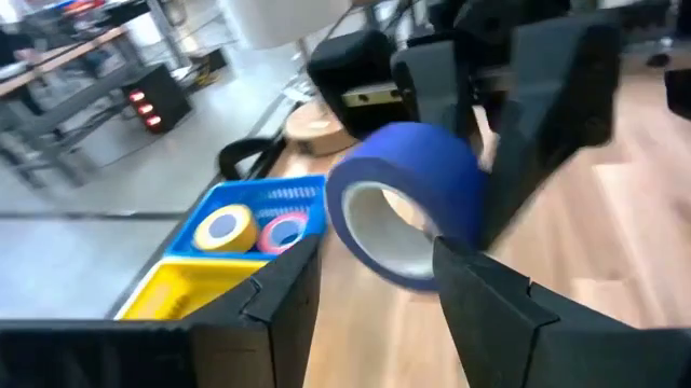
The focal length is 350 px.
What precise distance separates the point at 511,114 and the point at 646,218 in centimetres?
27.5

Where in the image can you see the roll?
(416,205)

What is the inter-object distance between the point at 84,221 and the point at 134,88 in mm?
1135

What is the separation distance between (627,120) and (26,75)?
3273 mm

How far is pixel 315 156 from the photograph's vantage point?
52.4 centimetres

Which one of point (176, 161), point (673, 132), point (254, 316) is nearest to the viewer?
point (254, 316)

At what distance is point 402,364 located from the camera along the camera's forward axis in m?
0.27

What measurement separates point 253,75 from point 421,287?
3784 millimetres

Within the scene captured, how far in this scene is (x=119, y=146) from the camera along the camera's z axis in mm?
3116

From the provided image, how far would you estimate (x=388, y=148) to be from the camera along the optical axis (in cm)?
11.5

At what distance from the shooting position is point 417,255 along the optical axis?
0.431 feet

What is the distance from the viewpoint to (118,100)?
10.656 feet

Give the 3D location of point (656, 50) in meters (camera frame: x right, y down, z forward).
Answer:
(0.108, -0.052, 0.121)

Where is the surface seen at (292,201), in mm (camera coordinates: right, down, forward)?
(-65, 4, 408)

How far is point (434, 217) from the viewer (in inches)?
4.40

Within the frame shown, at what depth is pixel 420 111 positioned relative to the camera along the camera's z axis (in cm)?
14.5

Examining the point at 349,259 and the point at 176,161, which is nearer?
the point at 349,259

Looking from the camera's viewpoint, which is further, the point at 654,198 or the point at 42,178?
the point at 42,178
